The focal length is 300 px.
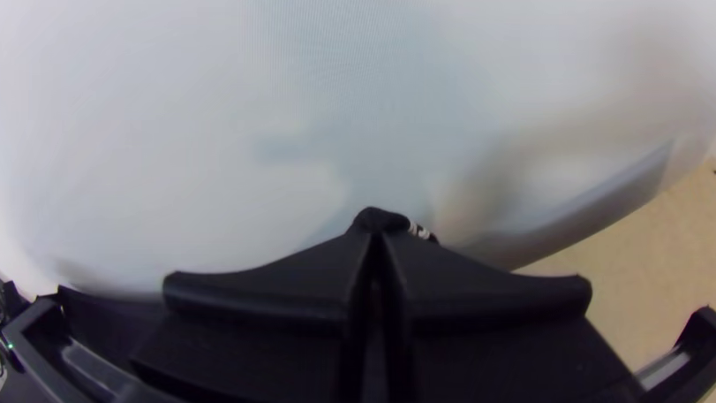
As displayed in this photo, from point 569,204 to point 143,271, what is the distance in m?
0.48

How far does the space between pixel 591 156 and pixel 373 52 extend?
9.07 inches

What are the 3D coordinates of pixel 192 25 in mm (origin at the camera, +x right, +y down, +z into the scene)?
(-79, -77, 108)

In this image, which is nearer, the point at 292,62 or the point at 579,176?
the point at 292,62

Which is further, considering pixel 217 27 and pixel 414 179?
pixel 414 179

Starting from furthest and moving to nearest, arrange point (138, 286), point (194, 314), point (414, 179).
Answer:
point (138, 286), point (414, 179), point (194, 314)

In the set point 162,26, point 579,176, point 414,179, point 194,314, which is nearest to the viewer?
point 194,314

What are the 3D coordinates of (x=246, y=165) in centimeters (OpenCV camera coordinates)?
(-7.0, -2.1, 18.0)

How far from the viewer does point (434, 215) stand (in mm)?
243

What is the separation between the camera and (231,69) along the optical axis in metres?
0.13

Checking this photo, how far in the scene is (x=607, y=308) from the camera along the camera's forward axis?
18.4 cm

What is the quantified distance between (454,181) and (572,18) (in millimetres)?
141

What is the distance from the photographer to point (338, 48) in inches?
5.05

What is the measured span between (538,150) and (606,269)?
135mm

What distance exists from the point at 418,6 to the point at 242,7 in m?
0.08

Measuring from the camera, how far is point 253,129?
160mm

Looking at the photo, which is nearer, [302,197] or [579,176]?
[302,197]

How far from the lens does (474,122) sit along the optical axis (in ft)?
0.57

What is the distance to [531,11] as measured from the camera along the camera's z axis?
0.381 ft

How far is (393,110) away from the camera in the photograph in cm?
16.1

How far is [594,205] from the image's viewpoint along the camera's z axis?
253mm

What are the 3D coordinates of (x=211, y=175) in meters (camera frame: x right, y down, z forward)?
(-0.097, -0.014, 0.183)

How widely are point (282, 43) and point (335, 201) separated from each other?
4.64 inches
